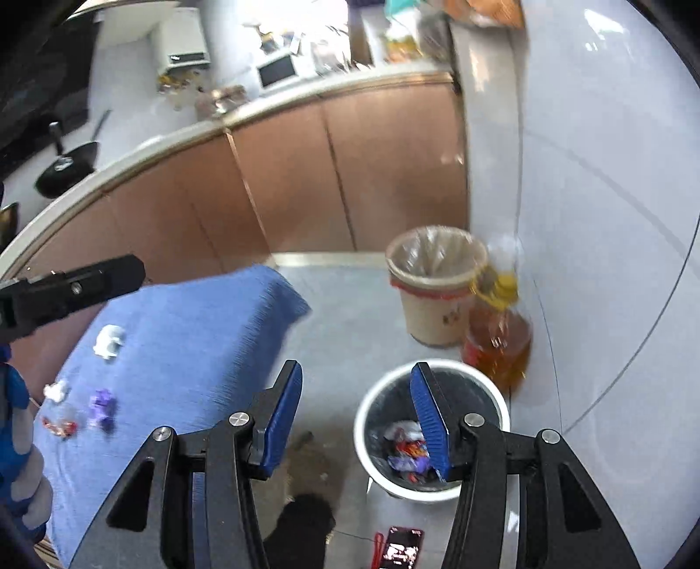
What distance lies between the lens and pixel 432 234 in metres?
0.775

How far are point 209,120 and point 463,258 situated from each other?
1065 mm

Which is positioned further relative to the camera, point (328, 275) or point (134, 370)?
point (328, 275)

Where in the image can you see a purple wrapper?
[102,405]

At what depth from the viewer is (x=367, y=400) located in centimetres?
42.5

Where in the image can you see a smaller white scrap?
(57,390)

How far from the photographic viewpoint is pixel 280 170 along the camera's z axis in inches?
37.82

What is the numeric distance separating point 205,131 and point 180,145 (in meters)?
0.135

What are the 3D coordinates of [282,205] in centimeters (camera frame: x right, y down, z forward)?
(-31.0, -39.3, 107.3)

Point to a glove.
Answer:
[13,438]

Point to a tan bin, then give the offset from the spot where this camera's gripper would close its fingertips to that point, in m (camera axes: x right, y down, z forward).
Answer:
[433,280], offset (0.178, -0.076, 0.474)

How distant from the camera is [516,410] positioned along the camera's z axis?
1.722ft

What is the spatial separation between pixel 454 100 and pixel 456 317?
0.656 metres

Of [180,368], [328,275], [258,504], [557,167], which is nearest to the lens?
[180,368]

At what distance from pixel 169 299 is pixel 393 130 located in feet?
2.601

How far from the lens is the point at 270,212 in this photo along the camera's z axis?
111.5cm

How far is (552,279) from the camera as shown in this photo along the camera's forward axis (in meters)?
0.392

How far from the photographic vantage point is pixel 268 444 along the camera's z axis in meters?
0.066

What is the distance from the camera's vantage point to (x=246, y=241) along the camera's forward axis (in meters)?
1.116

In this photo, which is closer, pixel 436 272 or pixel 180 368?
pixel 180 368

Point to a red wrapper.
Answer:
[59,427]

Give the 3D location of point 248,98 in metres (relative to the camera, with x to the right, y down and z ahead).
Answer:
(-0.649, -1.202, 1.203)

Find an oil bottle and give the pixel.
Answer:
[499, 337]
